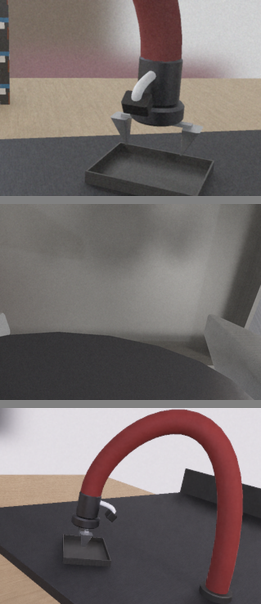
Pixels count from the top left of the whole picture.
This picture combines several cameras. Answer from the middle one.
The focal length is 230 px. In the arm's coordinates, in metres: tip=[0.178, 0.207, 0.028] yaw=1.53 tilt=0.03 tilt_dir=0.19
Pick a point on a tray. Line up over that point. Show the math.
Tray: pixel (130, 270)
Where the gripper would land: (112, 282)
Gap right in the picture ~ 0.011 m
Gap up in the picture ~ 0.008 m
Picture right, in the arm's axes = (cos(yaw), sin(yaw)) = (cos(1.53), sin(1.53)) = (0.041, 0.999)
Picture up, in the arm's axes = (-sin(yaw), cos(yaw)) = (-0.999, 0.041)
Move = gap right * picture right + gap up * picture up = 0.011 * (0.041, 0.999) + 0.008 * (-0.999, 0.041) = (-0.008, 0.011) m
Goal = tip + move = (0.178, 0.207) + (-0.008, 0.011) = (0.170, 0.218) m
Length of the move = sqrt((-0.008)**2 + 0.011**2) = 0.014 m
Already lined up (within 0.02 m)? 0.014 < 0.02, so yes
